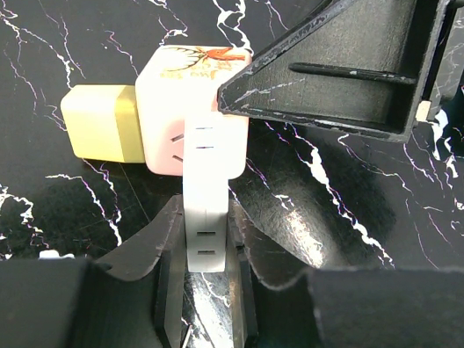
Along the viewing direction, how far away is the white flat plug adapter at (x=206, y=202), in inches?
5.0
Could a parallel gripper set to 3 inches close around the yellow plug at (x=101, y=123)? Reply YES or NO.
YES.
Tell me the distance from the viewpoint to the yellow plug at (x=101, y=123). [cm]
17.8
